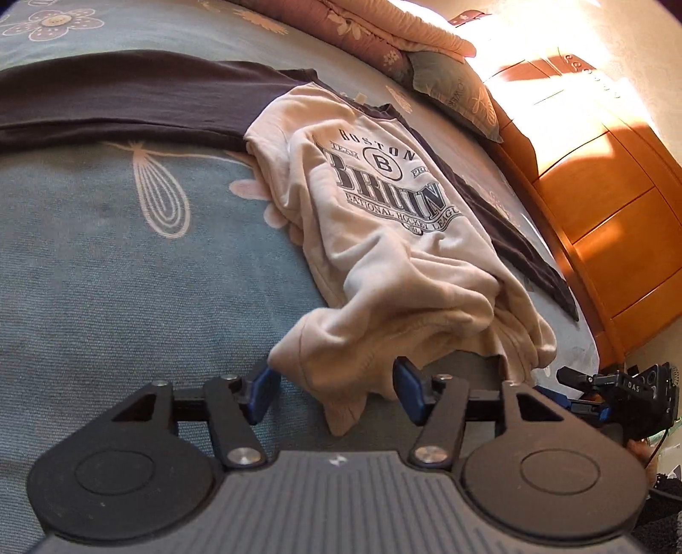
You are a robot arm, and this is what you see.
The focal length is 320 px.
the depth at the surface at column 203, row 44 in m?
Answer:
The depth is 0.314 m.
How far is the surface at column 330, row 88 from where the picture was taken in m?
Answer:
Around 0.416 m.
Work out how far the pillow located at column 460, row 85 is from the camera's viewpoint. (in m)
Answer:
0.808 m or so.
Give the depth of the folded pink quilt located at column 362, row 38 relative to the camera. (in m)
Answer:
0.724 m.
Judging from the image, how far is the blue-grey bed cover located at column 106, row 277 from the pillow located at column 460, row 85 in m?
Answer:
1.062 m
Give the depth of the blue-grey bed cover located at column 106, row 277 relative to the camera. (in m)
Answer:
The camera is 0.130 m from the blue-grey bed cover located at column 106, row 277.
